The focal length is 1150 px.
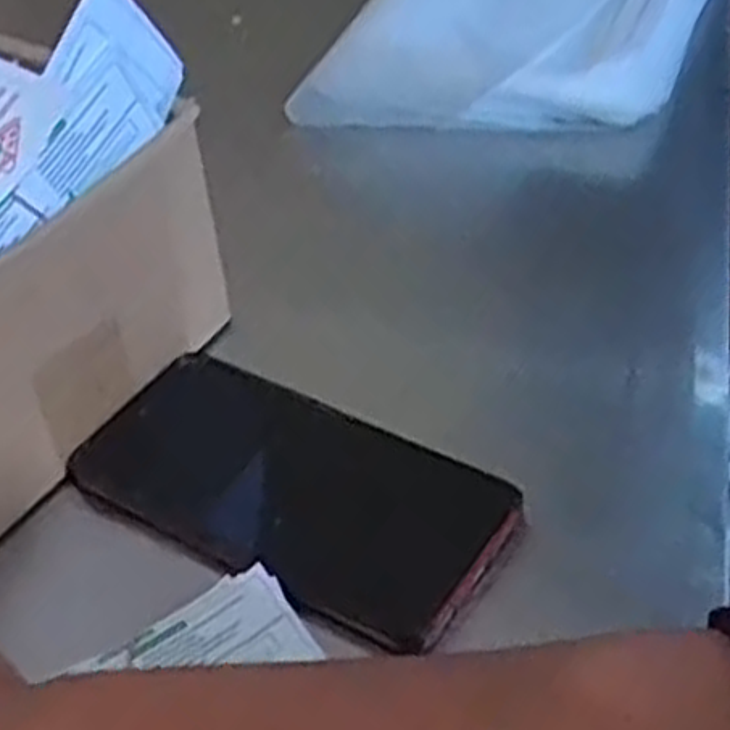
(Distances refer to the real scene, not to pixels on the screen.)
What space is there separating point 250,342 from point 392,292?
10.2cm

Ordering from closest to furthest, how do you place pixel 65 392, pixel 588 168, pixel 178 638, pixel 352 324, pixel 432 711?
pixel 432 711 → pixel 178 638 → pixel 65 392 → pixel 588 168 → pixel 352 324

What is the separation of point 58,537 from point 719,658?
26.5 centimetres

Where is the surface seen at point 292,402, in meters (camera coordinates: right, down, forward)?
(-0.030, 0.015, 0.477)

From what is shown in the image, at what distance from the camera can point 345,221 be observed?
0.646m

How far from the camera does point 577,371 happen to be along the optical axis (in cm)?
61.3

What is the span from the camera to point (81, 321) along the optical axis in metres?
0.439

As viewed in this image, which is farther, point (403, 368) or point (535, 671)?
point (403, 368)

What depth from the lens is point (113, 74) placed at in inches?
16.38

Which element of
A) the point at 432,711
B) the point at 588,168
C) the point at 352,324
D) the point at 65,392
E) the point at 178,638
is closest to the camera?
the point at 432,711

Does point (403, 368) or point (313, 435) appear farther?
point (403, 368)

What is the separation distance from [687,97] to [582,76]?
5.7 centimetres

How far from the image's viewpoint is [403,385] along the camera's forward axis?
689 millimetres

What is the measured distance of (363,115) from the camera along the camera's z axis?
65.2 centimetres

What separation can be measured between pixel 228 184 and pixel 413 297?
12.5 cm

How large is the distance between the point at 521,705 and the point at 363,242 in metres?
0.393

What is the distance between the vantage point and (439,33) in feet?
2.100

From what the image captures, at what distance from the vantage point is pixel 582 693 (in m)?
0.286

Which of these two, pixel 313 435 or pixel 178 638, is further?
pixel 313 435

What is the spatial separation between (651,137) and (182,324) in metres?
0.273

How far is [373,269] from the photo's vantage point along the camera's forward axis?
65.7cm

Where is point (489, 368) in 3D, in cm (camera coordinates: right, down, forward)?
(7.0, 0.2, 65.0)

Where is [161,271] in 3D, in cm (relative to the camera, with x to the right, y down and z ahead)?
(-8.2, -3.8, 47.0)
